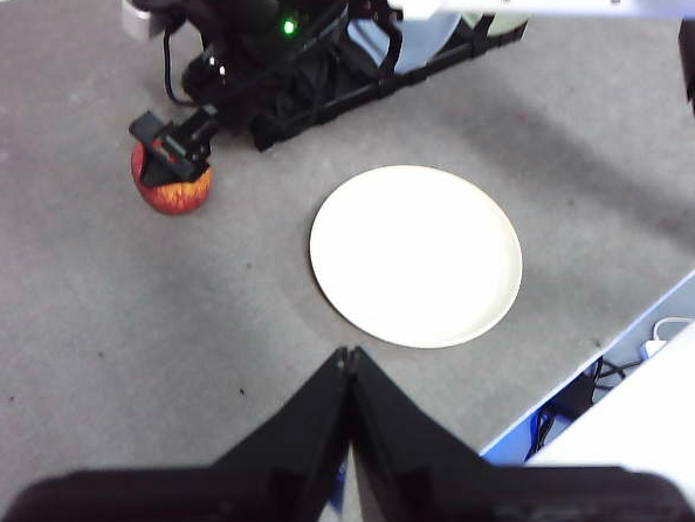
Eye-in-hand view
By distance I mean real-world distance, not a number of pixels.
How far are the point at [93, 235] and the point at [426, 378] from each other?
around 34.1 centimetres
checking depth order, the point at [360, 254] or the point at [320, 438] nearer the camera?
the point at [320, 438]
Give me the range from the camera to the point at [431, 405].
around 44.8 centimetres
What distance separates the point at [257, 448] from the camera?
around 8.4 centimetres
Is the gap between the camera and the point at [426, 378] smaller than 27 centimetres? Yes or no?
no
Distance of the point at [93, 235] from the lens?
around 51.3 centimetres
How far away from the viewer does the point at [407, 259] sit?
around 51.6 centimetres
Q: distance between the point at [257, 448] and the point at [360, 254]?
around 43.3 centimetres
